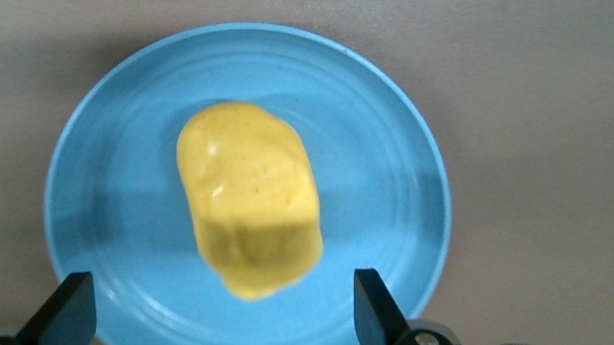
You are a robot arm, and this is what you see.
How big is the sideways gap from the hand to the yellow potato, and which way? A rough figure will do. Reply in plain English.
The lateral shift required before the jaws line up with the yellow potato is 7 mm right.
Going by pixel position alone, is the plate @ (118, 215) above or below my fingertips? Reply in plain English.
In the image, the plate @ (118, 215) is above the fingertips.
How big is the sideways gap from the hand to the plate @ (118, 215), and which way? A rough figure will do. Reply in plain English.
The lateral shift required before the jaws line up with the plate is 60 mm left.
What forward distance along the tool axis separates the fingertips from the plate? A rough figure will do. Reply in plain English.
Only counting the approach direction, the plate is forward of the fingertip plane by 69 mm.
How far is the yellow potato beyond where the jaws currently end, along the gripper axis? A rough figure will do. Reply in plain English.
Looking down the gripper's axis, the fingertips are behind the yellow potato by 20 mm.
